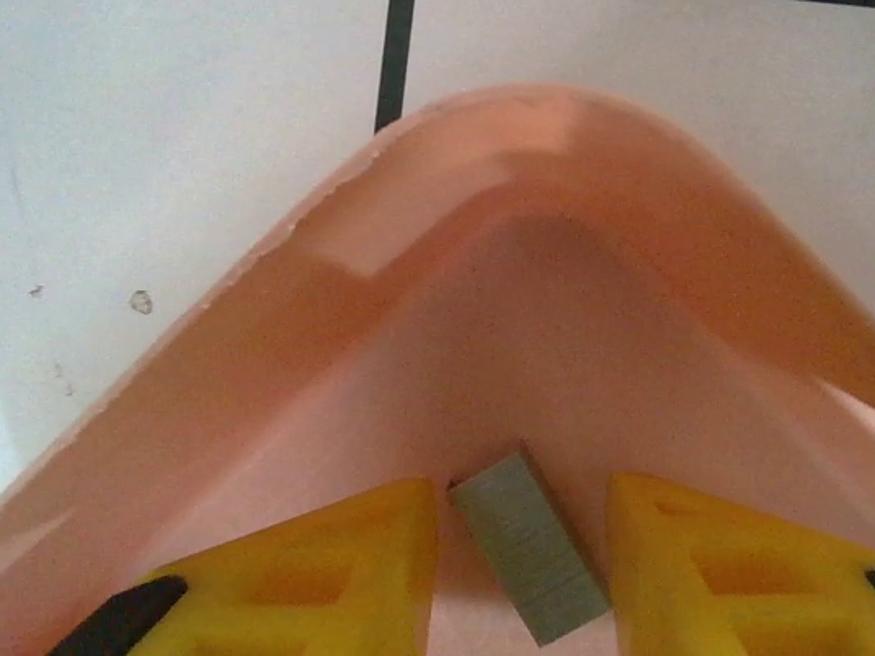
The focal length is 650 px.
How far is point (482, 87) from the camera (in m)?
0.097
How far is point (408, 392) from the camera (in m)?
0.100
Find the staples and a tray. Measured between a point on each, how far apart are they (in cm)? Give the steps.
Staples: pixel (529, 567), depth ≈ 9.6 cm
Tray: pixel (537, 159), depth ≈ 9.6 cm
Gap in the image plane ≈ 6.1 cm
Depth gap = 9.6 - 9.6 = 0.0 cm
Straight-line distance = √(gap in the image plane² + depth gap²) = √(6.1² + 0.0²) = 6.1 cm
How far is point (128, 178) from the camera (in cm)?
10.3
